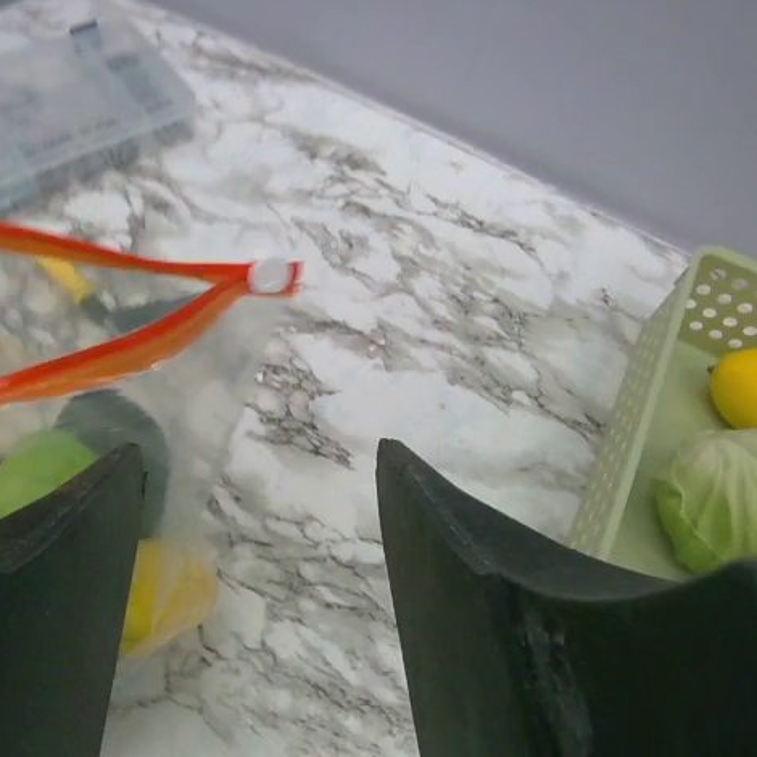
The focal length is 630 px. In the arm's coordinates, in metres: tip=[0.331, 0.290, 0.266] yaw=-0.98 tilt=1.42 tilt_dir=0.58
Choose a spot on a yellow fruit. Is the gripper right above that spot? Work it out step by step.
Yellow fruit: at (751, 379)
Spot straight below the gripper: (249, 638)
Gap right in the picture ≈ 0.327 m
Gap up in the picture ≈ 0.149 m
Picture right, in the arm's axes = (cos(yaw), sin(yaw)) = (cos(-0.98), sin(-0.98)) = (0.557, -0.830)
Picture up, in the arm's axes = (-sin(yaw), cos(yaw)) = (0.830, 0.557)
Move = gap right × picture right + gap up × picture up = 0.327 × (0.557, -0.830) + 0.149 × (0.830, 0.557) = (0.306, -0.188) m
Goal = tip + move = (0.331, 0.290) + (0.306, -0.188) = (0.637, 0.102) m
Length of the move = √(0.306² + (-0.188)²) = 0.359 m
Lined up (within 0.02 m)? 0.359 ≥ 0.02, so no
